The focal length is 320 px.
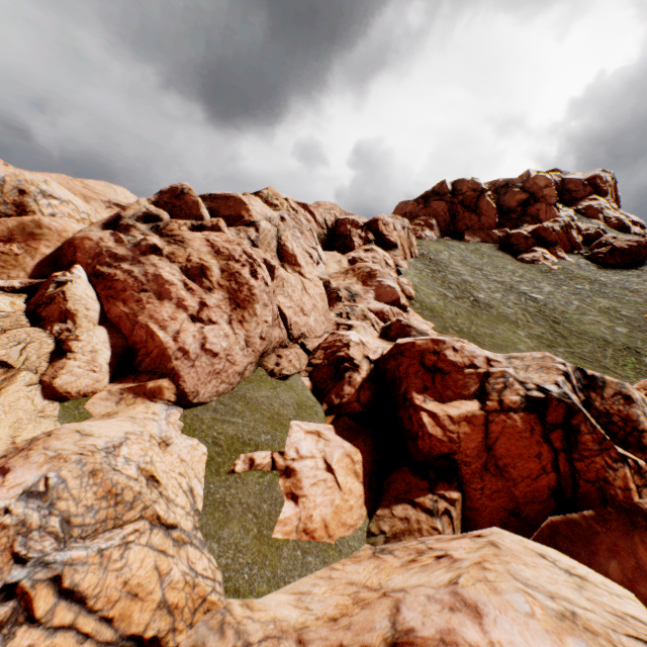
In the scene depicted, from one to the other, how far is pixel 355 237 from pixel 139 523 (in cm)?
3603

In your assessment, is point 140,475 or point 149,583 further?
point 140,475

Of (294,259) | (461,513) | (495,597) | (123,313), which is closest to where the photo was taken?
(495,597)

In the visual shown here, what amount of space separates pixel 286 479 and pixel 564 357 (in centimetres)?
2859

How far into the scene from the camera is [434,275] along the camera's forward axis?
39219 millimetres

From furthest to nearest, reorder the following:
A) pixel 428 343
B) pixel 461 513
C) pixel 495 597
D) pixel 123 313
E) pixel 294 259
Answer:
pixel 294 259, pixel 428 343, pixel 123 313, pixel 461 513, pixel 495 597

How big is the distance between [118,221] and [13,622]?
530 inches

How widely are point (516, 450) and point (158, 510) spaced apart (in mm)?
10493

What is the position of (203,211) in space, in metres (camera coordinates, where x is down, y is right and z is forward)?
(-5.79, -6.21, 16.78)

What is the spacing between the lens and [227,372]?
1180 cm

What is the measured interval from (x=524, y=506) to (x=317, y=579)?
690 centimetres

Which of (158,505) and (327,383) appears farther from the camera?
(327,383)

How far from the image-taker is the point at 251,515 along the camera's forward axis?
8641 millimetres

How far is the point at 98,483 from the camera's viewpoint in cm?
610

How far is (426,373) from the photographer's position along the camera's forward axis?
494 inches

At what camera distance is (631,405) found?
11875 millimetres

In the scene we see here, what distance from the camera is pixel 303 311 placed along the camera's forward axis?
17.8 m

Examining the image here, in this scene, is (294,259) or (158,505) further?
(294,259)

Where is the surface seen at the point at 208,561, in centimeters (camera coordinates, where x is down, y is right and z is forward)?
(538, -259, 731)

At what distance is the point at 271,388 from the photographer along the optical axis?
1251 centimetres

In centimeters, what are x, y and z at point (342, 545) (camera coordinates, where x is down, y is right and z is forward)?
(610, 51, 890)

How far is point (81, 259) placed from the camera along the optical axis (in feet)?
41.0

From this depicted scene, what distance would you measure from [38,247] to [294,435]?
1210 centimetres
